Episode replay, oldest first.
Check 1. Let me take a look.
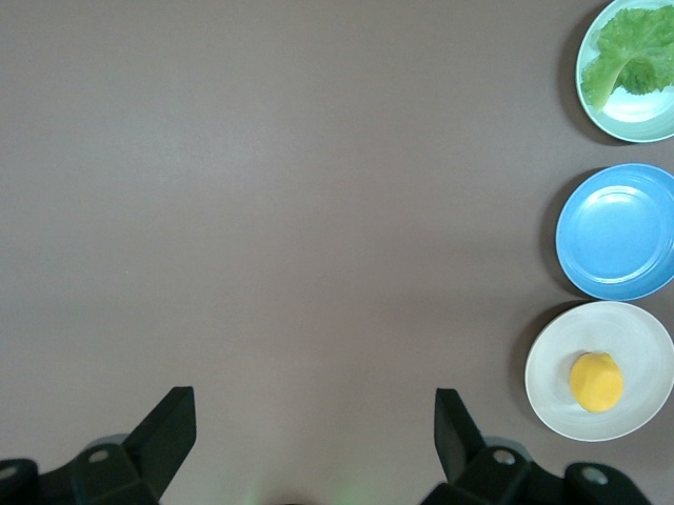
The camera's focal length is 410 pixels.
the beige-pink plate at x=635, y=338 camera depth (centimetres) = 62.4
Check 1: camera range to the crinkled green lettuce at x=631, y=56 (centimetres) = 54.2
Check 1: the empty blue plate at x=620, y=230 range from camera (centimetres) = 59.5
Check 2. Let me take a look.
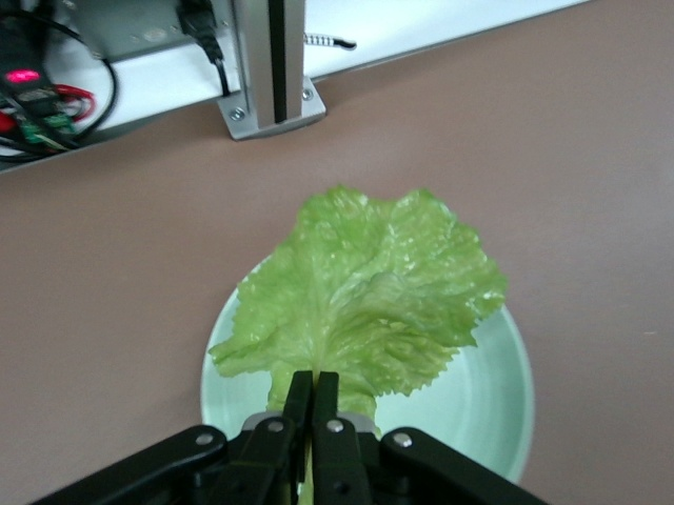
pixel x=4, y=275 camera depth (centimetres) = 26.6
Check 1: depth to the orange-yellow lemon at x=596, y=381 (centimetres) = 58.1
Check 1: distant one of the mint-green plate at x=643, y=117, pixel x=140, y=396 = pixel x=140, y=396
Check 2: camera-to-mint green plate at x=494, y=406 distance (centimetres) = 25.2
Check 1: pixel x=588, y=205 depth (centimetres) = 58.8
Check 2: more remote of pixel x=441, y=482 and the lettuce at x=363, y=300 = lettuce at x=363, y=300
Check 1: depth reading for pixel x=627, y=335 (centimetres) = 62.4
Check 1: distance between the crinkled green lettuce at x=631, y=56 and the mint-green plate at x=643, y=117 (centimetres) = 8.5
